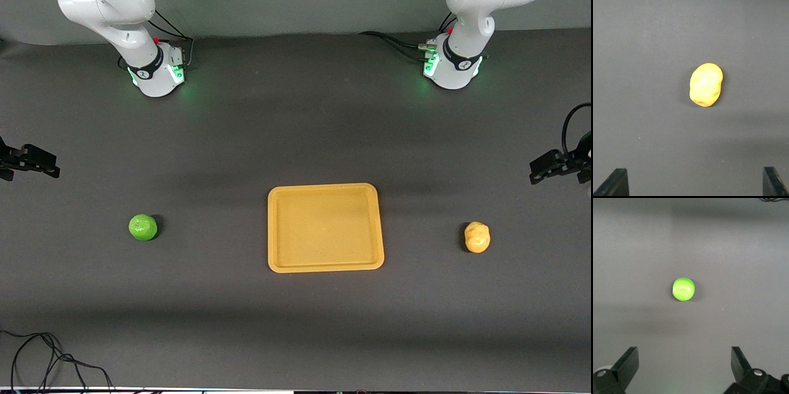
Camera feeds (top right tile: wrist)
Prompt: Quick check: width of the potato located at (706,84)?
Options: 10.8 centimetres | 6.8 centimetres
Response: 6.8 centimetres

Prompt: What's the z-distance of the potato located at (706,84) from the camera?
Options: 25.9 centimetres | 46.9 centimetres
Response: 46.9 centimetres

